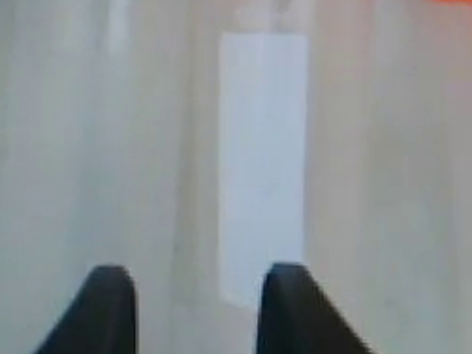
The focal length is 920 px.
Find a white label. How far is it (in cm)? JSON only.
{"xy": [264, 127], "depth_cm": 16.7}
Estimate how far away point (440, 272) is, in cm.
17.2
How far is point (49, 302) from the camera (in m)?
0.175
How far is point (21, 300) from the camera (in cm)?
17.5
